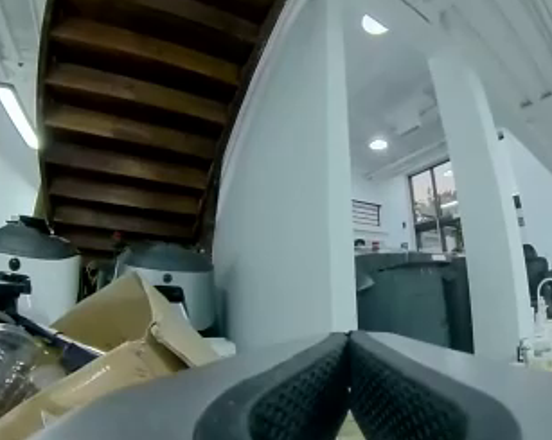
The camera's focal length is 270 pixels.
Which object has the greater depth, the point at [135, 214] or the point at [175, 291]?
Farther: the point at [135, 214]
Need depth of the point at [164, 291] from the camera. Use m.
Roughly 1.30 m.
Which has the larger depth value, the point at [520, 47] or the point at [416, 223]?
It's the point at [416, 223].
